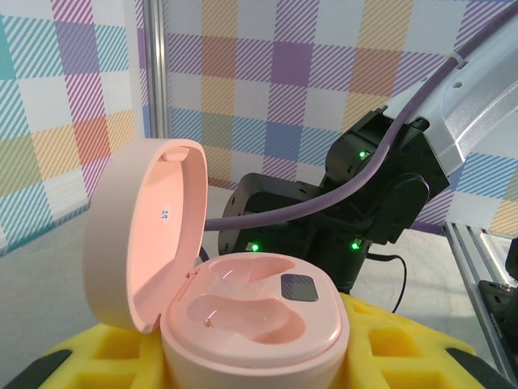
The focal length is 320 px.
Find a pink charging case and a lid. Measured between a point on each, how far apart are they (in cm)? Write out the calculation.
Pink charging case: pixel (251, 320), depth ≈ 6.9 cm
Lid: pixel (148, 208), depth ≈ 8.1 cm
Difference in the image plane ≈ 3.6 cm
Depth difference = 8.1 - 6.9 = 1.2 cm
Total distance = √(difference in the image plane² + depth difference²) = √(3.6² + 1.2²) = 3.8 cm
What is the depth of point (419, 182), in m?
0.209
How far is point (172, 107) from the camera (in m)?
0.839
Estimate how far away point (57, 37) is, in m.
0.551
